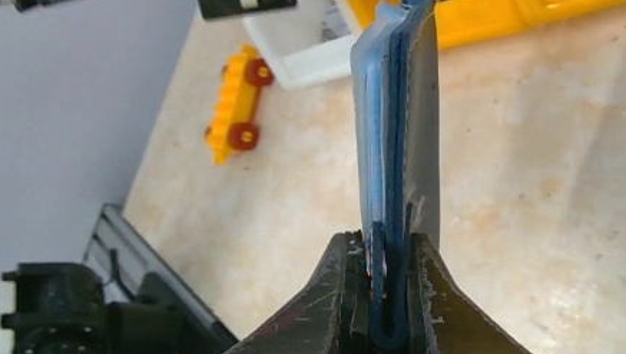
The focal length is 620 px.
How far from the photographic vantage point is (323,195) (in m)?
0.500

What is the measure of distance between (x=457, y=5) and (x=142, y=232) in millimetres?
517

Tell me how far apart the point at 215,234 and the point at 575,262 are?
15.31 inches

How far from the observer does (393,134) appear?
0.384 feet

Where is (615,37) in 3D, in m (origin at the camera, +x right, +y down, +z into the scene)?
(0.168, -0.077, 0.321)

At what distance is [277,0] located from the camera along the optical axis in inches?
13.63

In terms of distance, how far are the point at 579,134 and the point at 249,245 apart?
1.073 feet

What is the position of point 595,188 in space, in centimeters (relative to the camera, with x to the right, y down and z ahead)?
(14.9, 0.6, 31.1)

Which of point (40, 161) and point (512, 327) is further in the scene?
point (40, 161)

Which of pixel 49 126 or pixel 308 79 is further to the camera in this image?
pixel 49 126

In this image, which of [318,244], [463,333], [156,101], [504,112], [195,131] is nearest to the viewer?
[463,333]

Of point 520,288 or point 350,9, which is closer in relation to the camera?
point 520,288

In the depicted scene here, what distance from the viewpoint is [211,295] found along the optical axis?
0.602 metres

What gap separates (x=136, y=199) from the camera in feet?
2.630

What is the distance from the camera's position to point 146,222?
2.491 ft

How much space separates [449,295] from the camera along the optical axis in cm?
9.9

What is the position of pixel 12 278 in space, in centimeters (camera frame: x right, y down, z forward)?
(-23.6, 8.0, 53.2)

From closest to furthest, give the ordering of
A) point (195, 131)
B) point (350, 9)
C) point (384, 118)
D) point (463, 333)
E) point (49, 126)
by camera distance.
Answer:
point (463, 333) < point (384, 118) < point (350, 9) < point (195, 131) < point (49, 126)

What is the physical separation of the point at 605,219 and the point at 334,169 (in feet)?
0.777

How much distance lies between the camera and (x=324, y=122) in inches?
20.65

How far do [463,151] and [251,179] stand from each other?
254 millimetres

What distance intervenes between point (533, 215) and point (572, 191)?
2.7 centimetres

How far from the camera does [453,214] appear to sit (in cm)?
38.5
